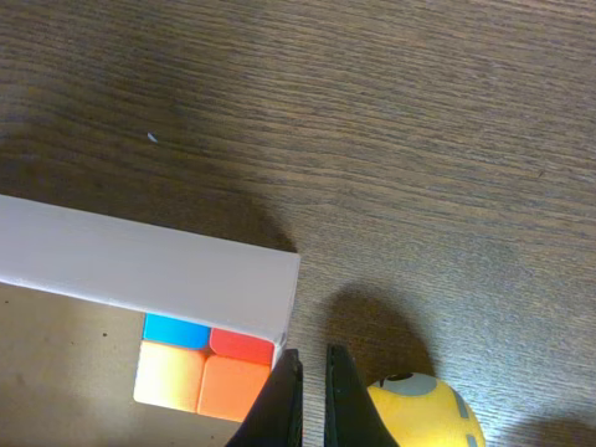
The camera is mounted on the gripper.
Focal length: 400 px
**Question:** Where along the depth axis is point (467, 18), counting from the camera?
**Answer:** 0.182 meters

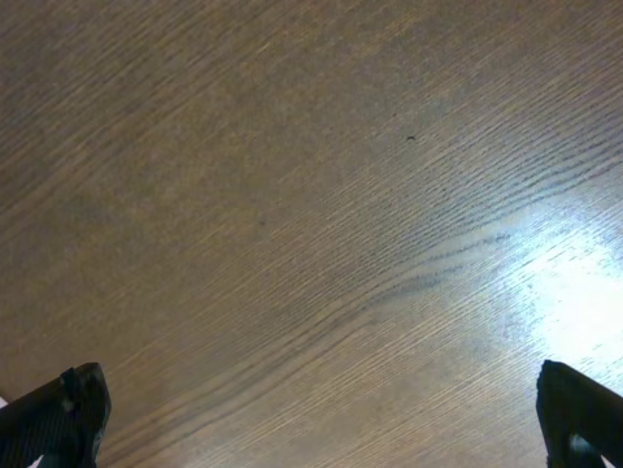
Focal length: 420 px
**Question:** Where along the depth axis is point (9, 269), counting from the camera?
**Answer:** 0.247 meters

